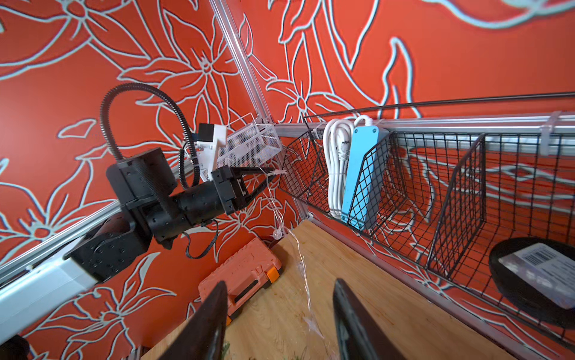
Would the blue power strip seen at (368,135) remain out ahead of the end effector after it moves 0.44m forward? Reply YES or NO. NO.
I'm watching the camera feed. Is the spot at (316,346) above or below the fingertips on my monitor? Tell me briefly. The spot at (316,346) appears below the fingertips in the frame.
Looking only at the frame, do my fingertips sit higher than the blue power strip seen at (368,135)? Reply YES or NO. NO.
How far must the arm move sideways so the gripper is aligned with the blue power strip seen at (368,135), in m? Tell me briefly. From here, 0.139m right.
